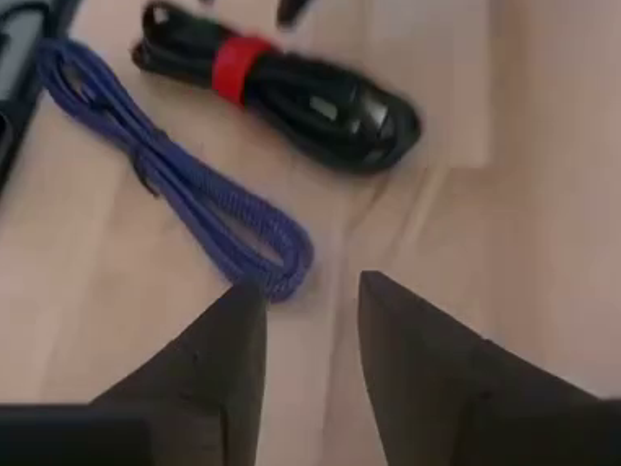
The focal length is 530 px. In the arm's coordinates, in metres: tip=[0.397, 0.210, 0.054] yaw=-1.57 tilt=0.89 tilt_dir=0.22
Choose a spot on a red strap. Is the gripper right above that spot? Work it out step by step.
Red strap: at (243, 48)
Where the gripper would land: (351, 359)
Gap right in the image: about -0.028 m
Gap up in the image: about 0.107 m
Image right, in the arm's axes = (cos(yaw), sin(yaw)) = (cos(-1.57), sin(-1.57)) = (0.001, -1.000)
Image up, in the arm's axes = (-sin(yaw), cos(yaw)) = (1.000, 0.001)
Move = gap right * image right + gap up * image up = -0.028 * (0.001, -1.000) + 0.107 * (1.000, 0.001) = (0.107, 0.028) m
Target = tip + move = (0.397, 0.210) + (0.107, 0.028) = (0.504, 0.238) m
Length of the move = sqrt(0.107^2 + 0.028^2) = 0.111 m
Lined up (within 0.02 m)? 0.111 >= 0.02, so no
